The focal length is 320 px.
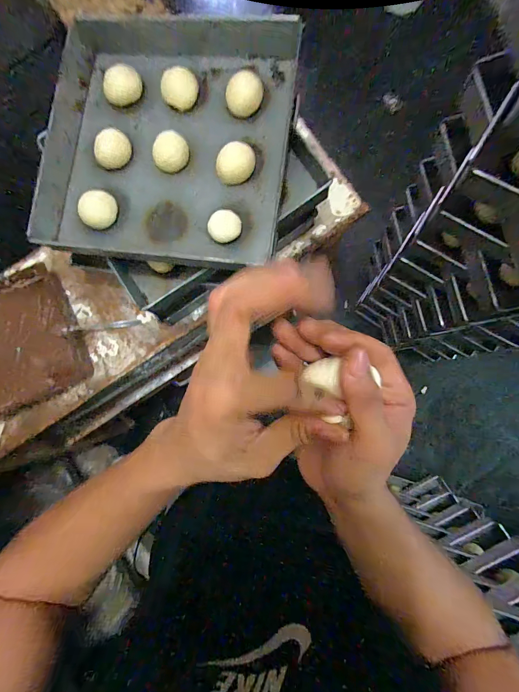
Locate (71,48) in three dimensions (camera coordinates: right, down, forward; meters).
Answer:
(-0.338, -0.536, 0.587)

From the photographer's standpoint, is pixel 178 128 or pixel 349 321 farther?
pixel 349 321

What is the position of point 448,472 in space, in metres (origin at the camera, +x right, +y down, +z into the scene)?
(0.751, 0.502, 1.281)

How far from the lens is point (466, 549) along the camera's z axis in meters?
0.859

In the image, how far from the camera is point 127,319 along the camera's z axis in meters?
0.758

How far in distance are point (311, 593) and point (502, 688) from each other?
149mm

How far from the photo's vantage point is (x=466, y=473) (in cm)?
121.7

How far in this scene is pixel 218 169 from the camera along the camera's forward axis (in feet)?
1.841

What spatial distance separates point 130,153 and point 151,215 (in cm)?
13.3

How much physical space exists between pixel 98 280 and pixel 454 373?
124.4cm

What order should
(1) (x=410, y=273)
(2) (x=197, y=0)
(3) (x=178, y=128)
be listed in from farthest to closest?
(2) (x=197, y=0), (1) (x=410, y=273), (3) (x=178, y=128)

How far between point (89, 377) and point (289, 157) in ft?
2.080

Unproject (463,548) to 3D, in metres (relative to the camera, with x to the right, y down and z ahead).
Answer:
(0.550, 0.545, 0.865)

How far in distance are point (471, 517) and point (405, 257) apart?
0.830m

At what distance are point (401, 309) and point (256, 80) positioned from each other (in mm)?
820

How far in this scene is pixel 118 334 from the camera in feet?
2.495

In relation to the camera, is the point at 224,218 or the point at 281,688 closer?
the point at 281,688

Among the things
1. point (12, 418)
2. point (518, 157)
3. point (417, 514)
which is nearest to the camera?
point (518, 157)

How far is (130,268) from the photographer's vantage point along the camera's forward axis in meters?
0.611

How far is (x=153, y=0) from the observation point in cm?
170.7

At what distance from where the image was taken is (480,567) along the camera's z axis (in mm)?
804

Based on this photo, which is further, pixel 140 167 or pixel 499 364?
pixel 499 364

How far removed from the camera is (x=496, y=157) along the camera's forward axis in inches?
20.61
